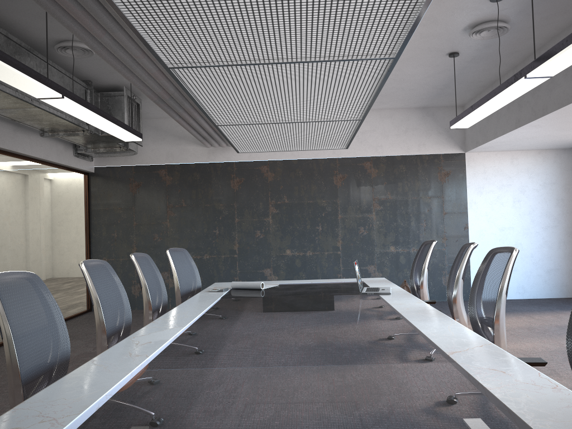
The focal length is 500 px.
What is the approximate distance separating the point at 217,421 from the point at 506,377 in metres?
1.08

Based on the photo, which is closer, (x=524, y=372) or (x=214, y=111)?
(x=524, y=372)

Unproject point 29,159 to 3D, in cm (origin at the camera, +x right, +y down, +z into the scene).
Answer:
(-355, -76, 685)

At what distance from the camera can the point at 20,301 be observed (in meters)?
2.34

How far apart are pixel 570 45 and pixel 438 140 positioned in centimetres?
540

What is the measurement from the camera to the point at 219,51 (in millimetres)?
2719

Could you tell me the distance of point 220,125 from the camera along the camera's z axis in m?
4.52

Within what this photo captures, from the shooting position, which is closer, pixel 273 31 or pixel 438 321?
pixel 273 31

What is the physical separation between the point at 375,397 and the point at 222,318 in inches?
70.8

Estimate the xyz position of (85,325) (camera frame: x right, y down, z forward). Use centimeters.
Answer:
(-297, 164, 735)

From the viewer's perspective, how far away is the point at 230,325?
10.0ft

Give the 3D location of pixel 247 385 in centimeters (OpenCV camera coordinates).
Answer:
(-14, 64, 187)

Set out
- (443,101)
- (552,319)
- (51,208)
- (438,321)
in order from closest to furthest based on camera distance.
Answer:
(438,321), (552,319), (51,208), (443,101)

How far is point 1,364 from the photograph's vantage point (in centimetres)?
523

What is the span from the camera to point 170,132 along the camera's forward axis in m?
8.74

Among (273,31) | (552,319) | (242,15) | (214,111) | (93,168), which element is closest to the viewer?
(242,15)

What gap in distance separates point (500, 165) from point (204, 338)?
7.29m

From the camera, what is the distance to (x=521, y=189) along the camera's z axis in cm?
851

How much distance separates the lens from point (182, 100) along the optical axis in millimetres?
5558

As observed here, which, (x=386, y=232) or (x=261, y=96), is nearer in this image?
(x=261, y=96)

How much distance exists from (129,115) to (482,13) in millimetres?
4680

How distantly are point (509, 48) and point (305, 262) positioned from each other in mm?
4540

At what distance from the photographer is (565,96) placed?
529cm
